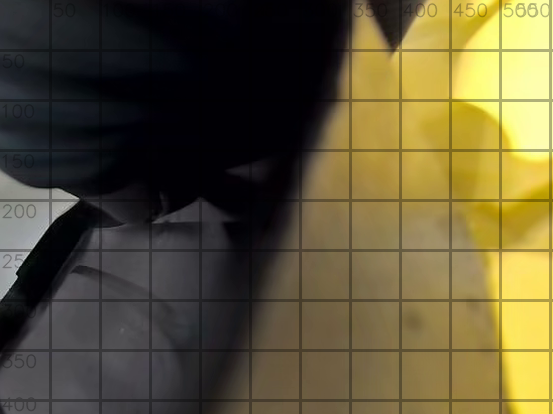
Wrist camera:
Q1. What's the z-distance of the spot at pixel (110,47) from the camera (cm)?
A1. 7.9 cm

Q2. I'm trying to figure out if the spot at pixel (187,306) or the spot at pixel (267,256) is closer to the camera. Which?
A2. The spot at pixel (267,256)

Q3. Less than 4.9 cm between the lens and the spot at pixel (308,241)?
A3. Nope

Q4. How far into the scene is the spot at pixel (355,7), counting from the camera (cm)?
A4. 9.1 cm

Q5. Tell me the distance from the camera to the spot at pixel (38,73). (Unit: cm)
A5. 7.8 cm

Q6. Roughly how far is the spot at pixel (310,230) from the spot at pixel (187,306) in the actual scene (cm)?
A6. 5.2 cm

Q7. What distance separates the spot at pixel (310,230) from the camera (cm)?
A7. 9.1 cm

